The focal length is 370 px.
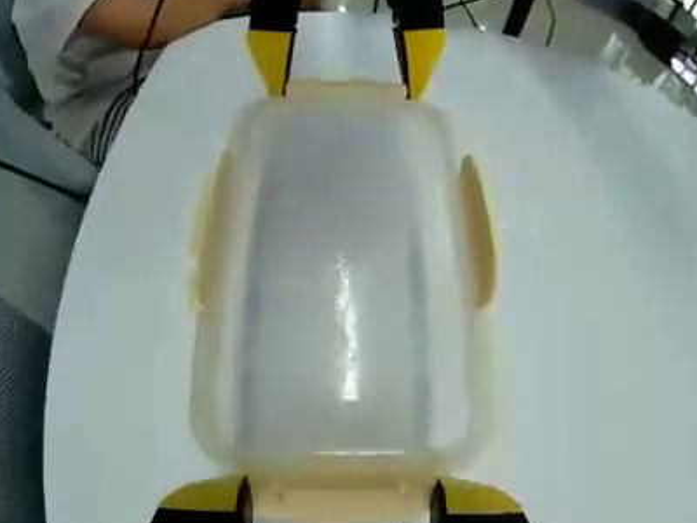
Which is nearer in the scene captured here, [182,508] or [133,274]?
[182,508]

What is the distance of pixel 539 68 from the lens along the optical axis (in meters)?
0.400

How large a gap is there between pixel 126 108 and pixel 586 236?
63.4 centimetres

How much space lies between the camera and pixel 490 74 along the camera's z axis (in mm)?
371

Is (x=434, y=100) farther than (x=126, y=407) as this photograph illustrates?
Yes

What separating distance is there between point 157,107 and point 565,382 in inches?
16.91

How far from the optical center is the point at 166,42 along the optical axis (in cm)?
38.3

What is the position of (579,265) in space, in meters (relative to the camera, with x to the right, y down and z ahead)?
(0.186, -0.003, 0.258)

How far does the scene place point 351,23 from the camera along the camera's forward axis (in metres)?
0.404

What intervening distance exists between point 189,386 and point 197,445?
3.7 centimetres

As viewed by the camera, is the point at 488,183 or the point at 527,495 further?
the point at 488,183

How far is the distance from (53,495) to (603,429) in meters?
0.398

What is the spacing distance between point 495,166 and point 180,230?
10.21 inches

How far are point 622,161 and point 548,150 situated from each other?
0.124 m

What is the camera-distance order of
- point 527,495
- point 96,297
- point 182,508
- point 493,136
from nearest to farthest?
1. point 182,508
2. point 527,495
3. point 96,297
4. point 493,136

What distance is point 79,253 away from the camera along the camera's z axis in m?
0.239

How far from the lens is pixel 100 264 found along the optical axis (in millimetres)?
235

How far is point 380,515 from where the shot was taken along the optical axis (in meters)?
0.100

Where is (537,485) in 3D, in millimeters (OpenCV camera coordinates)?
(124, 137, 181)

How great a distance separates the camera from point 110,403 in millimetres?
190

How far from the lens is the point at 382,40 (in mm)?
384

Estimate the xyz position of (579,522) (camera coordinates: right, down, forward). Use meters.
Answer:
(0.163, 0.168, 0.168)

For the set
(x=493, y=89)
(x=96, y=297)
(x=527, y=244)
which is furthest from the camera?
(x=493, y=89)
